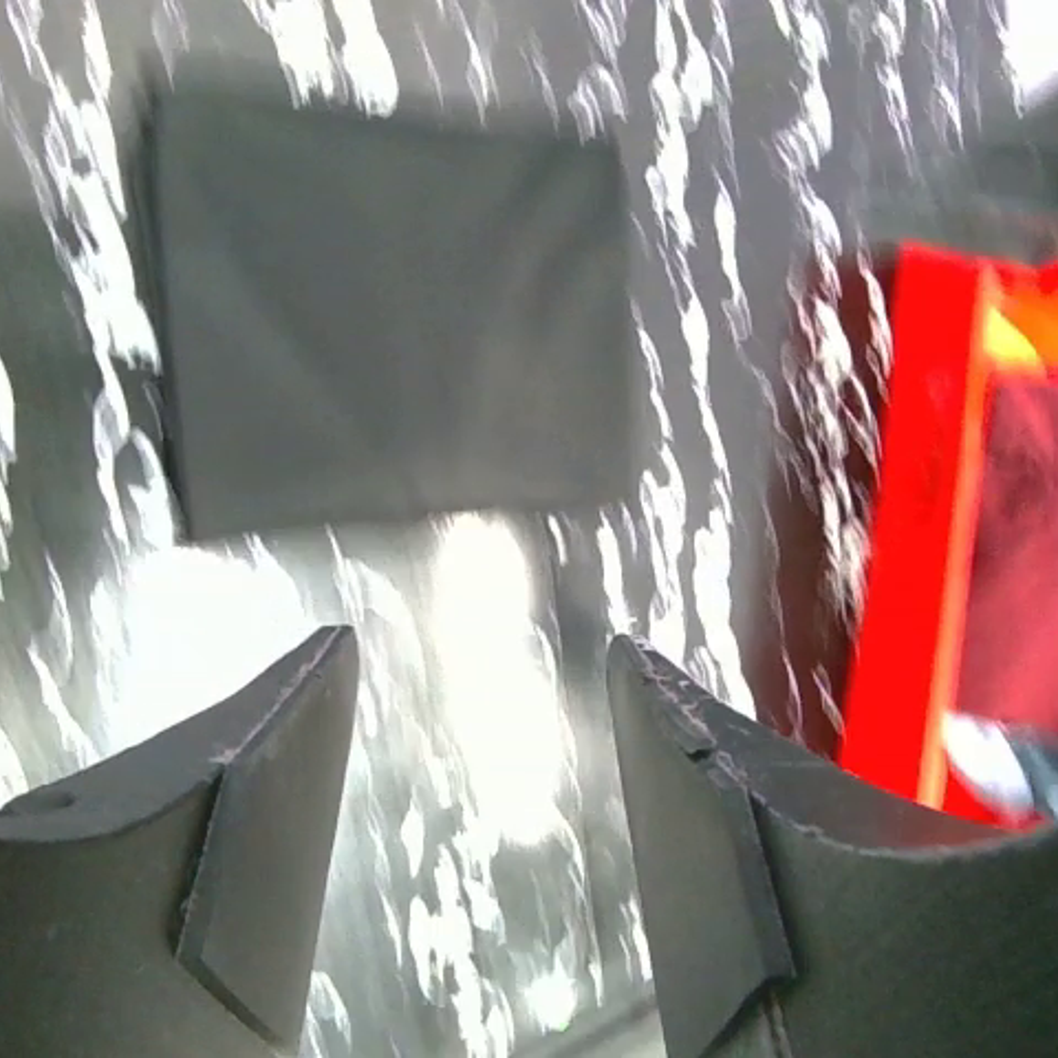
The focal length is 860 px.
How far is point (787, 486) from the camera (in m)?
0.56
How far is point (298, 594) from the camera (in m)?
0.39
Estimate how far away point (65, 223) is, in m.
0.34
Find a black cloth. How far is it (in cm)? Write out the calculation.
Position in the image: (397, 340)
Edge pixels: (378, 117), (412, 519)
Apparent size = √((412 − 378)² + (519 − 117)²) = 403 px
Real size ≈ 19.2 cm
Distance from the camera = focal length × real size / apparent size = 860 × 19.2 / 403 = 41.0 cm
